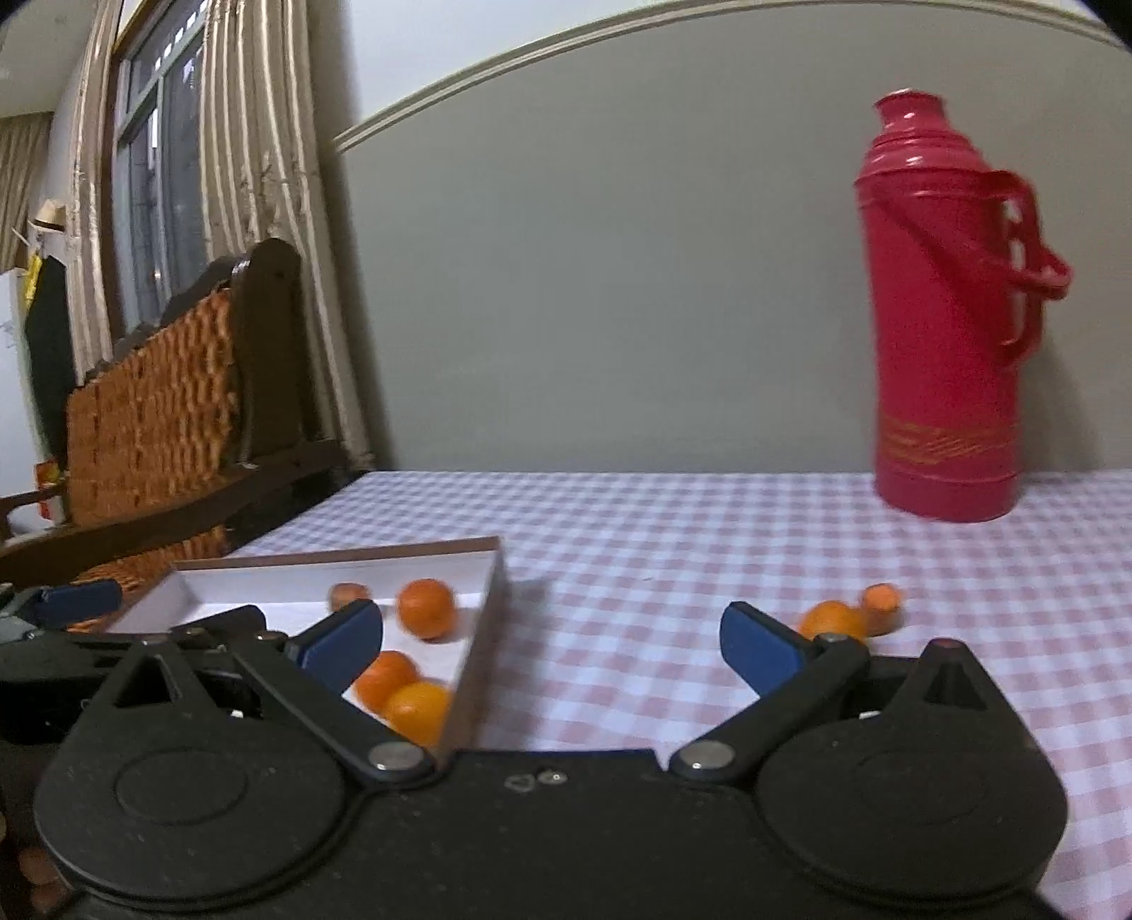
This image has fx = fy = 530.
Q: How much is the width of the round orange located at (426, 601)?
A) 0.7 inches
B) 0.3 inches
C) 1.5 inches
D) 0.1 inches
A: C
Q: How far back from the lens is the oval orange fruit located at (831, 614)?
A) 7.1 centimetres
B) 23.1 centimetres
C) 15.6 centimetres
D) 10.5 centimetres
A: B
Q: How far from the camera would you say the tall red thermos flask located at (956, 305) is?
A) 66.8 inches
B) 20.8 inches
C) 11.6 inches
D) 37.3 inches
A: C
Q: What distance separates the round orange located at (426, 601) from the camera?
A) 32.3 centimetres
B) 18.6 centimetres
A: A
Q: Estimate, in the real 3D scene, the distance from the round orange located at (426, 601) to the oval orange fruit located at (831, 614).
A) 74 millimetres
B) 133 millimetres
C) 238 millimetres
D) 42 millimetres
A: C
